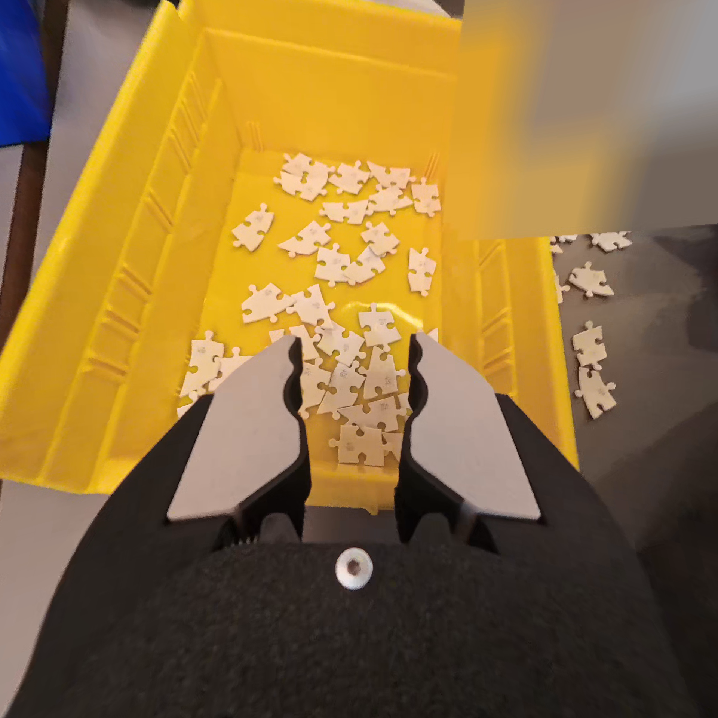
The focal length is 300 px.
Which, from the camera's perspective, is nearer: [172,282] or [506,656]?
[506,656]

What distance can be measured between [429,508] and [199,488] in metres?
0.052

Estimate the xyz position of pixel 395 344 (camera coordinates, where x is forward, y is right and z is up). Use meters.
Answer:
(0.230, 0.028, 0.011)

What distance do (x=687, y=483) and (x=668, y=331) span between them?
0.125 metres

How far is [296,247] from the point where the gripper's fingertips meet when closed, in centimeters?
13.6

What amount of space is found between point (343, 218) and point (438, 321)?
120 mm

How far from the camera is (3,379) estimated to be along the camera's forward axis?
0.104 m

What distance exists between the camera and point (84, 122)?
0.863ft

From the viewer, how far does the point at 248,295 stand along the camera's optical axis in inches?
8.98

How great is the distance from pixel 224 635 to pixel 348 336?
0.636 feet

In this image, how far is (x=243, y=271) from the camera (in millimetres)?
233

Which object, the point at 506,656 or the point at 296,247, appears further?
the point at 296,247

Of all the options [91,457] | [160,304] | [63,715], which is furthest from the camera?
[160,304]

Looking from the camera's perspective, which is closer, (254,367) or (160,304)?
(254,367)

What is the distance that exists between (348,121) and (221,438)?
27.3 cm

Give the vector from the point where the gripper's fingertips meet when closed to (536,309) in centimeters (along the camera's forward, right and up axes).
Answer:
(0.0, 8.6, 1.4)

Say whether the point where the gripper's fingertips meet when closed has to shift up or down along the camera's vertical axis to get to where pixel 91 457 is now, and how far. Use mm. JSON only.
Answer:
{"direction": "down", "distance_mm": 56}

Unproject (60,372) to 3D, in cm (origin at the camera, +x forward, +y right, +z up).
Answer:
(12.2, -12.1, -0.6)

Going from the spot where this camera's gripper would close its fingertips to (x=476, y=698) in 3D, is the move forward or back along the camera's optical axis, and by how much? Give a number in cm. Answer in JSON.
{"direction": "back", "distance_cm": 10.6}

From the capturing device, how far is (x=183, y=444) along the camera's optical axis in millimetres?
75

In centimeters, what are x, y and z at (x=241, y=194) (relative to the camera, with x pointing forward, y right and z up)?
(25.4, -9.9, 13.9)

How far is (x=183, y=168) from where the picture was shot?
0.622 ft

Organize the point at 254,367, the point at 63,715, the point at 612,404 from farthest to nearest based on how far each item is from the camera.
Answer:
the point at 612,404
the point at 254,367
the point at 63,715

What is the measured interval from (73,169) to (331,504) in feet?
1.091

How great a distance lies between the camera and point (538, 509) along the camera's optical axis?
2.41 inches

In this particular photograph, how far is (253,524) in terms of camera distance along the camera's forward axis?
0.064 metres

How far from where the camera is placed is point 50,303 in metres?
0.116
